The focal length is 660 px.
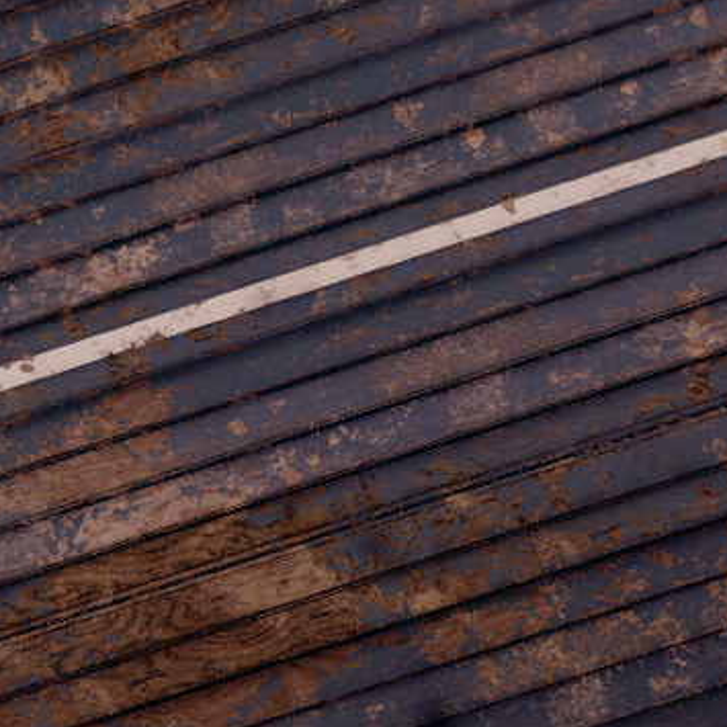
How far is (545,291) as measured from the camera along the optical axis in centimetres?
272

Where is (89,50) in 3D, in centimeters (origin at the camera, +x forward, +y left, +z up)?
(280, 116, 131)

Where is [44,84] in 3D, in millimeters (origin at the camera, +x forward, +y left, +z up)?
(2787, 1340, 1162)

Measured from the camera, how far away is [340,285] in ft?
8.97

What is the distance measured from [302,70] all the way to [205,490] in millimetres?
1791

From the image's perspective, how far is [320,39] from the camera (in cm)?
280

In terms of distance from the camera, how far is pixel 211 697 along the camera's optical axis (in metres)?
2.64

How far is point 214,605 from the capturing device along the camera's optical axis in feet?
8.70

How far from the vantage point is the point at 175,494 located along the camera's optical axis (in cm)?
269

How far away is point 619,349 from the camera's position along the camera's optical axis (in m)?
2.72

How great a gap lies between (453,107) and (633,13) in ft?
2.75

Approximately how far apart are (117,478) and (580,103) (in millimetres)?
2475

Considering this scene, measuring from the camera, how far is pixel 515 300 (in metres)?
2.72

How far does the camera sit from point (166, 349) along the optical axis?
107 inches

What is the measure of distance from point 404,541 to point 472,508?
31 centimetres

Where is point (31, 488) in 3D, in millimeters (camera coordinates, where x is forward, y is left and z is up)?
(2695, 1380, -524)

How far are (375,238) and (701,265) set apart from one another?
135 cm

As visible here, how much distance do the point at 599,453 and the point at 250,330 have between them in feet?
4.98
